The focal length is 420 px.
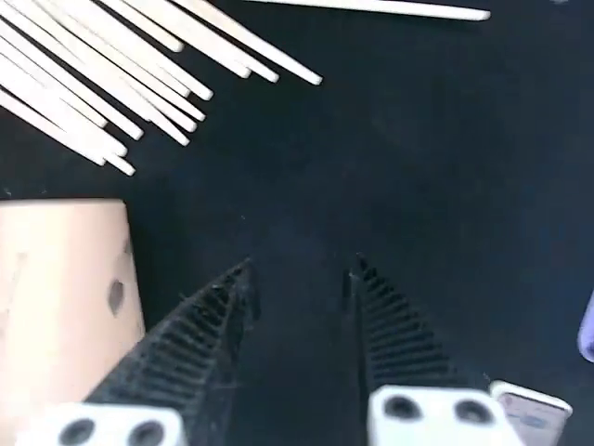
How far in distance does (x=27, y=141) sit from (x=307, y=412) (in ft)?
0.691

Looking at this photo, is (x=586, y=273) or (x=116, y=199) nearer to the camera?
(x=116, y=199)

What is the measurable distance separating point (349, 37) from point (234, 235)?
12.2 cm

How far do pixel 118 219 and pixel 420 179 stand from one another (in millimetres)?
166

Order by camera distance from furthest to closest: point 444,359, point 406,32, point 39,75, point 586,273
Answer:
1. point 586,273
2. point 406,32
3. point 39,75
4. point 444,359

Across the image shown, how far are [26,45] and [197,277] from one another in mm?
134

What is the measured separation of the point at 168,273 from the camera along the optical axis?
223 mm

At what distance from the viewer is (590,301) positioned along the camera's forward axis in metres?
0.290

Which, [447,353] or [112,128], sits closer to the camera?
[447,353]

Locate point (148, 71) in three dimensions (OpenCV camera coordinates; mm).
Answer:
(-68, -70, 202)

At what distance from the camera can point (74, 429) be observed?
0.243 ft

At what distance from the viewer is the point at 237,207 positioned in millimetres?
226

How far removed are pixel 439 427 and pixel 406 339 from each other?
0.027 m

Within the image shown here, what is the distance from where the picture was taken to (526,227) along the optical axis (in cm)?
26.9

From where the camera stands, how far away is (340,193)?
239 millimetres

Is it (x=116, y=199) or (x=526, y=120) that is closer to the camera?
(x=116, y=199)

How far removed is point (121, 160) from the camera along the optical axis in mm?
207

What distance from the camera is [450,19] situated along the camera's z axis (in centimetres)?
23.6

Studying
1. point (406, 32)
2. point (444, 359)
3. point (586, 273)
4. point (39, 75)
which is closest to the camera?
point (444, 359)

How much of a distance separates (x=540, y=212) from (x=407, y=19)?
0.146 metres

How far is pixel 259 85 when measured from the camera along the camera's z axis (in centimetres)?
21.9

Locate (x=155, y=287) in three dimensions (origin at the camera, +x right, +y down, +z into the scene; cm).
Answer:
(-7.2, 3.7, 22.3)

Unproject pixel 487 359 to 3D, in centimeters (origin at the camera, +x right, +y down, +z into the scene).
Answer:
(13.0, 9.4, 28.0)
